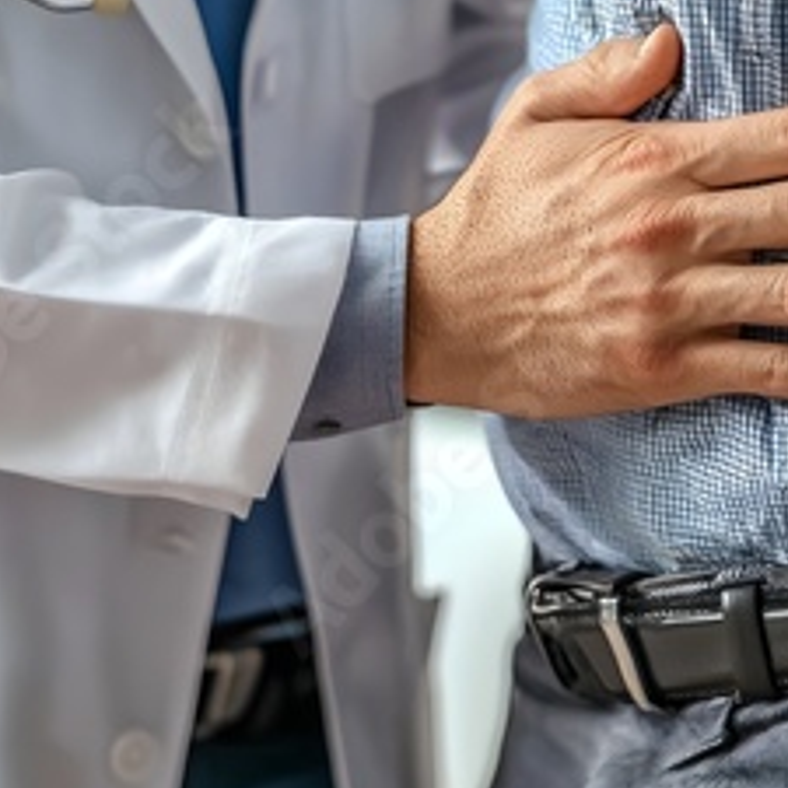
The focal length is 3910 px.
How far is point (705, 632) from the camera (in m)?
1.167
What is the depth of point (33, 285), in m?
1.214
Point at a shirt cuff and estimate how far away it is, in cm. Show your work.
Position in the image: (362, 337)
Endpoints: (337, 432), (394, 218)
Size in pixels = √((394 − 337)² + (432 − 218)²) = 221 px
True size ≈ 6.9 cm
Distance from the camera = focal length × true size / size in pixels = 3910 × 6.9 / 221 = 122.1 cm
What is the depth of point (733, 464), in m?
1.169
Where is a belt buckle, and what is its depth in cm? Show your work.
Position in the image: (604, 614)
Endpoints: (555, 569), (656, 709)
Size in pixels = √((656 − 555)² + (709 − 569)²) = 173 px
True size ≈ 5.4 cm
Distance from the camera = focal length × true size / size in pixels = 3910 × 5.4 / 173 = 122.0 cm
